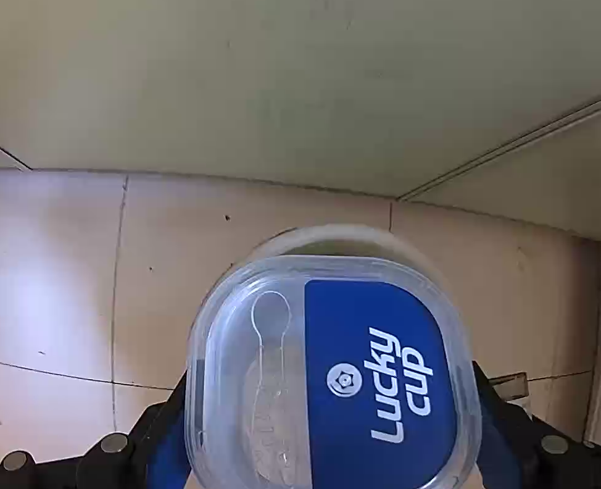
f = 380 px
(1) What distance separates the floor tiles @ (45, 267) from the camera in meters? Reply in plain English.
Solution: Its depth is about 0.307 m.
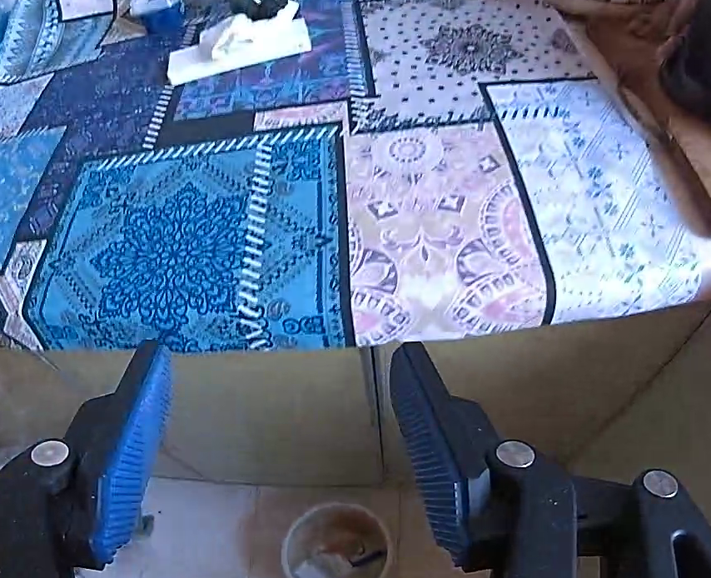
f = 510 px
(2) What distance separates the small round white bin @ (335, 549) from the camera in meters? Reply in plain English.
Solution: Its depth is about 0.822 m.
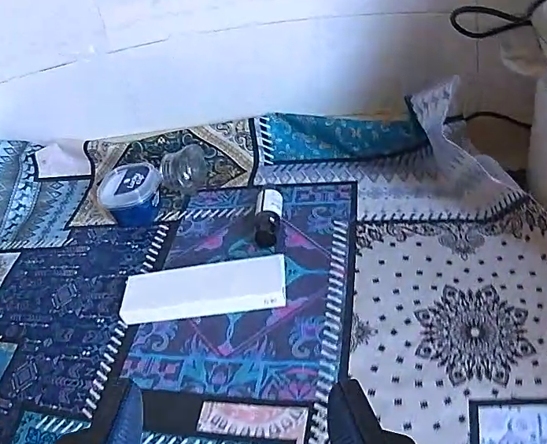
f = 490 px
(3) What distance separates the spot at pixel (114, 431) from the camera in meters? Reply in plain English.
Solution: Its depth is about 0.088 m.
